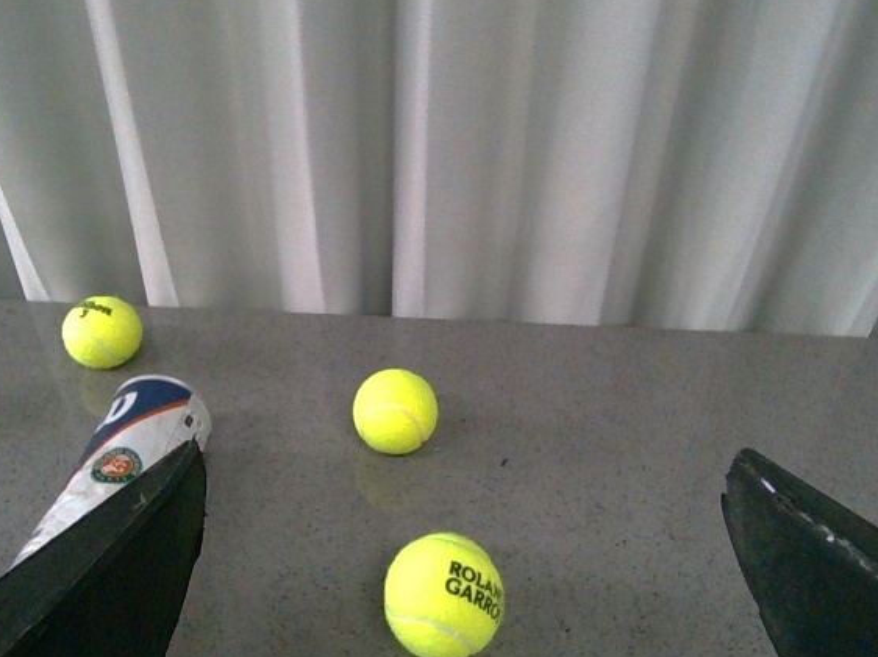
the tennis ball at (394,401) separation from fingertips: 38.2 cm.
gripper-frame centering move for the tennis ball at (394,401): 1.6 cm left; 22.4 cm down.
